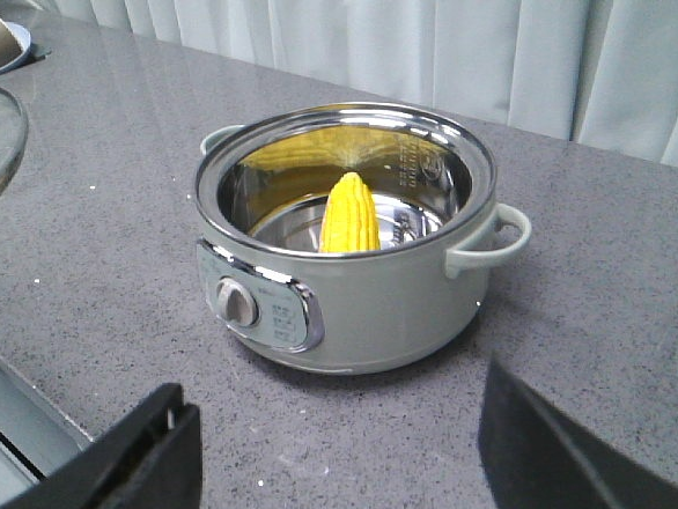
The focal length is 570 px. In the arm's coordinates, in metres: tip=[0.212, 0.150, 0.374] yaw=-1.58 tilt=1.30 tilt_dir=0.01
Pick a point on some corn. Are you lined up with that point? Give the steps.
Corn: pixel (349, 230)
Going straight down, the gripper lands: below the image
Offset right in the image ≈ 0.003 m
Offset up in the image ≈ 0.311 m
Image right, in the arm's axes = (cos(yaw), sin(yaw)) = (cos(-1.58), sin(-1.58)) = (-0.009, -1.000)
Image up, in the arm's axes = (-sin(yaw), cos(yaw)) = (1.000, -0.009)
Move = offset right × image right + offset up × image up = 0.003 × (-0.009, -1.000) + 0.311 × (1.000, -0.009) = (0.311, -0.006) m
Target = tip + move = (0.212, 0.150) + (0.311, -0.006) = (0.523, 0.144) m
Distance to move = √(0.311² + (-0.006)²) = 0.311 m
Lined up (within 0.02 m)? 0.311 ≥ 0.02, so no
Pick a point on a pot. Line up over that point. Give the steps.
Pot: pixel (370, 311)
Going straight down, the gripper lands: below the image
Offset right in the image ≈ 0.014 m
Offset up in the image ≈ 0.221 m
Image right, in the arm's axes = (cos(yaw), sin(yaw)) = (cos(-1.58), sin(-1.58)) = (-0.009, -1.000)
Image up, in the arm's axes = (-sin(yaw), cos(yaw)) = (1.000, -0.009)
Move = offset right × image right + offset up × image up = 0.014 × (-0.009, -1.000) + 0.221 × (1.000, -0.009) = (0.221, -0.016) m
Target = tip + move = (0.212, 0.150) + (0.221, -0.016) = (0.433, 0.134) m
Distance to move = √(0.221² + (-0.016)²) = 0.222 m
Lined up to begin with (within 0.02 m)? 0.222 ≥ 0.02, so no
